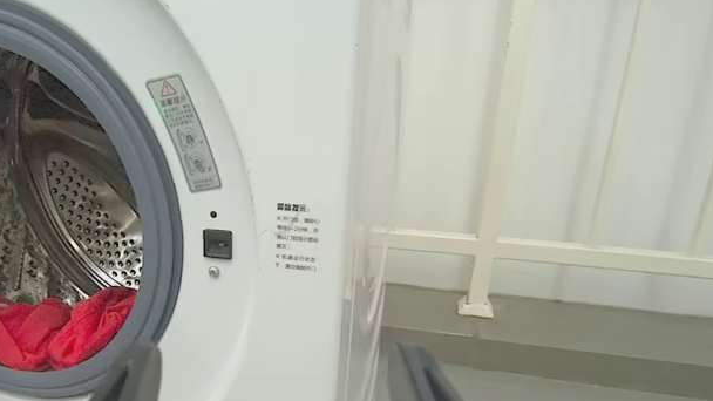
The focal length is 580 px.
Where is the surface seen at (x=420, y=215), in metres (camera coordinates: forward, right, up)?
(1.371, 0.136, -0.036)

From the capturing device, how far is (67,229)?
0.84m

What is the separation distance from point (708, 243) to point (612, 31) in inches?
18.52

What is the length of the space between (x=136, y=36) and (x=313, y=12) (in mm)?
124

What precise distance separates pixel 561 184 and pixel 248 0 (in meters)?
1.09

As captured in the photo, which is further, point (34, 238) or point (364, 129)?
point (34, 238)

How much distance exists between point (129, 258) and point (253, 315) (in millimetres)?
509

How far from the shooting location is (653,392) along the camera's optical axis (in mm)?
1169

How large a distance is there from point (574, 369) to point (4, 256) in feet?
3.46

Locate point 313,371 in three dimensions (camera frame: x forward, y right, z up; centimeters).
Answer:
(40.3, -3.1, -12.1)

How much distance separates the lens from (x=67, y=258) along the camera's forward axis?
841mm

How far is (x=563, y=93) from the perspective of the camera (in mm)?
1309

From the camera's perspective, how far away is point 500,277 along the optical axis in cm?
141.6

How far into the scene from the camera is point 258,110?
373mm

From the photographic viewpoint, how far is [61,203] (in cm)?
83.3

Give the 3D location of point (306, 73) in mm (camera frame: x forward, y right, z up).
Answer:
(366, -32, 75)

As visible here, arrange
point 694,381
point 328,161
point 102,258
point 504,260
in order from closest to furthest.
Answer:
point 328,161, point 102,258, point 694,381, point 504,260

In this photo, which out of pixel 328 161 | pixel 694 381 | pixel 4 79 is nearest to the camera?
pixel 328 161

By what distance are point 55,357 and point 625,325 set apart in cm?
118.8

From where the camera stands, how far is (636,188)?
1.31 meters

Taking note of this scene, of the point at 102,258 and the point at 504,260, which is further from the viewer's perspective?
the point at 504,260

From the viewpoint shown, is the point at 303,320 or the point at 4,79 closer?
the point at 303,320

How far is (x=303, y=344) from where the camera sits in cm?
40.0
